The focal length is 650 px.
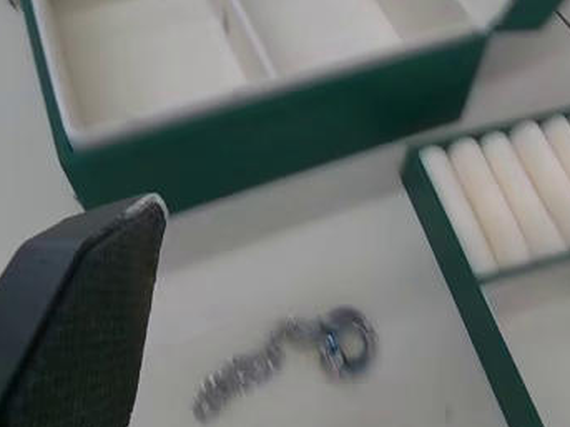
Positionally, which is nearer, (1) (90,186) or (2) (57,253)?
(2) (57,253)

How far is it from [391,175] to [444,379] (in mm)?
89

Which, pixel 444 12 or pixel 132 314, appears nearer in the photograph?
pixel 132 314

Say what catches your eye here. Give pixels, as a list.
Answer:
- chain (250, 371)

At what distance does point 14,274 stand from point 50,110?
6.51 inches

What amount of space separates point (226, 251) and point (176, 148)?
5.0 cm

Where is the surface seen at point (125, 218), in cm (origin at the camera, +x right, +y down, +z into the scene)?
(-2.1, 0.1, 8.9)

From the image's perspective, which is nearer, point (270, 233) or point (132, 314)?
point (132, 314)

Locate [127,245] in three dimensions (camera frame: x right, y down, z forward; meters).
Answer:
(-0.021, 0.004, 0.089)

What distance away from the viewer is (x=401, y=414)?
0.755 ft

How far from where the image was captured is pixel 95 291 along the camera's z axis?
77mm

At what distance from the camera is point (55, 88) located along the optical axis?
8.92 inches

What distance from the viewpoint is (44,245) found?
7.7cm

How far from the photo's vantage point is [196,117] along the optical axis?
0.223 meters

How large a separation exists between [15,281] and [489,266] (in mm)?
199

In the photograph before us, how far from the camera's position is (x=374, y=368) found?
0.780ft

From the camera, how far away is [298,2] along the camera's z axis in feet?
1.047

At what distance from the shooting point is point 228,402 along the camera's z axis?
23.2 cm
